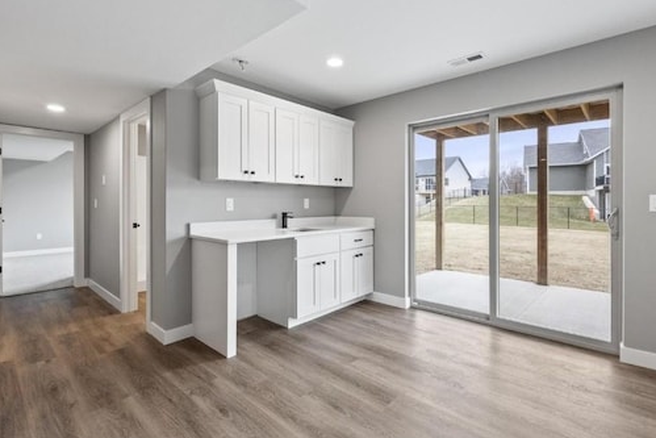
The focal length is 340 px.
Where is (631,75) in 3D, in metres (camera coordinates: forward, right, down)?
(2.50, 2.27, -1.08)

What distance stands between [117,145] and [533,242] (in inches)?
180

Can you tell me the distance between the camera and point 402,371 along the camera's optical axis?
98.6 inches

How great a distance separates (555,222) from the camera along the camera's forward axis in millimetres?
3071

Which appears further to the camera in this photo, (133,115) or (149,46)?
(133,115)

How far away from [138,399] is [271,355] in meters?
0.93

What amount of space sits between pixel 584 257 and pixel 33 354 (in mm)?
4653

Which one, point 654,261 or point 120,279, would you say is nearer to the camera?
point 654,261

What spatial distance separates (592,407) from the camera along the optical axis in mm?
2059

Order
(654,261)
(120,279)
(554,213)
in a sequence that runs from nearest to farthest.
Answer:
(654,261) → (554,213) → (120,279)

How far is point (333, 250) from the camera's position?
366 centimetres

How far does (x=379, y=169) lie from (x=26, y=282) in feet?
18.4

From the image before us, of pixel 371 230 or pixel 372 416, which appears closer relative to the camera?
pixel 372 416

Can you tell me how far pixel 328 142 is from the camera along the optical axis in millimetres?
4030

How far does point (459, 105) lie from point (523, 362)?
2.38m

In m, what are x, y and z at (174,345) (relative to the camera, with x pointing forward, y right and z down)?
(3.04, -1.33, 1.08)

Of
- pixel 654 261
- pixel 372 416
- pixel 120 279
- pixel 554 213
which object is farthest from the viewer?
pixel 120 279

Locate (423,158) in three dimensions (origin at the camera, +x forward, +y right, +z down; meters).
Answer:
(3.98, 1.13, -0.72)

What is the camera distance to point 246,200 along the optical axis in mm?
3634

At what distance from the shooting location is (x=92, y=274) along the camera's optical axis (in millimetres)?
4890

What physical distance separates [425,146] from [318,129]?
126 centimetres

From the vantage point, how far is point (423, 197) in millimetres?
4008

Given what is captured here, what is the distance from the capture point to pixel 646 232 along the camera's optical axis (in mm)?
2492
